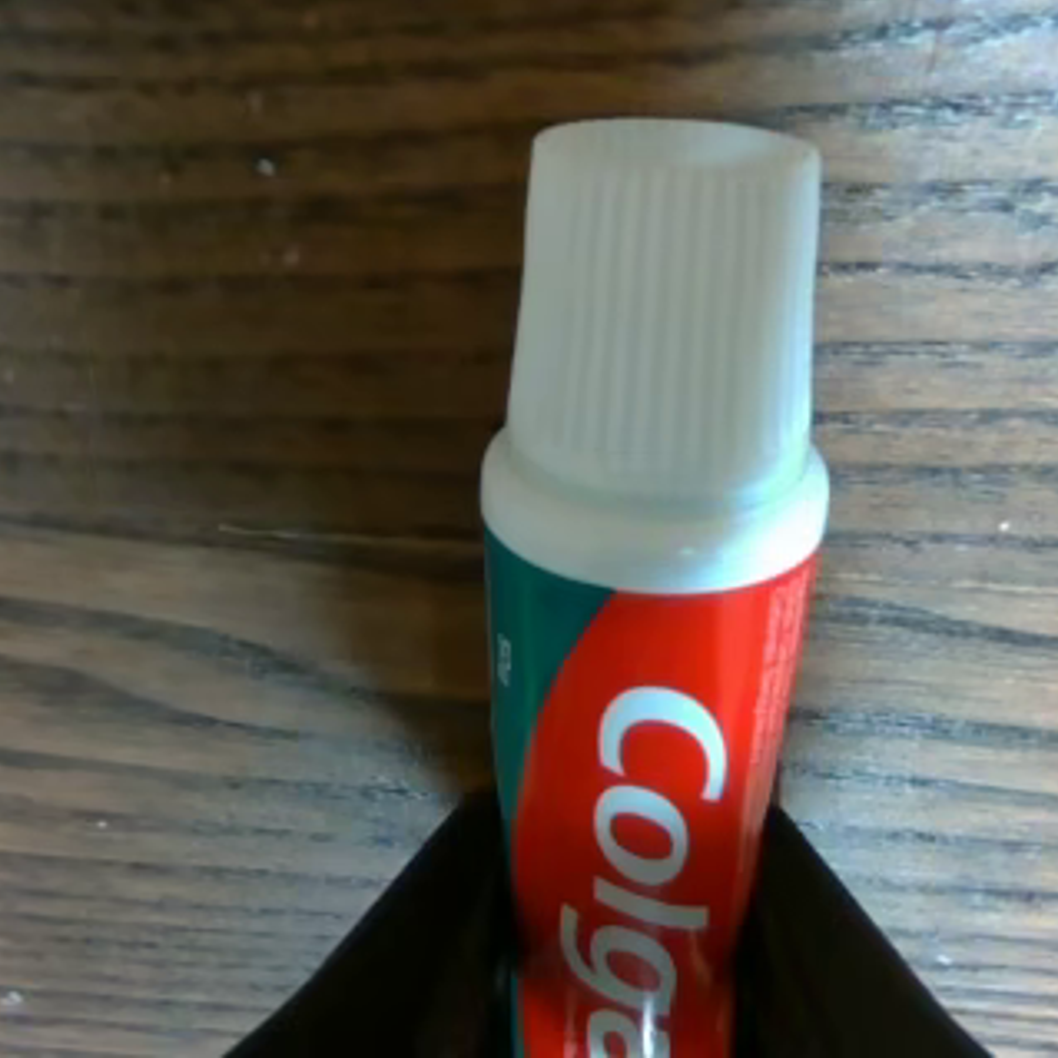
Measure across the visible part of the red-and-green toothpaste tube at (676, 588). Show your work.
True span ≈ 2.0 cm
Edge pixels: (489, 588), (807, 588)
Span in the image = 807 − 489 = 318 px
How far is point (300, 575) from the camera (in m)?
0.09
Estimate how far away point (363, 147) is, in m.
0.07
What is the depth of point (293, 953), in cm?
10.3
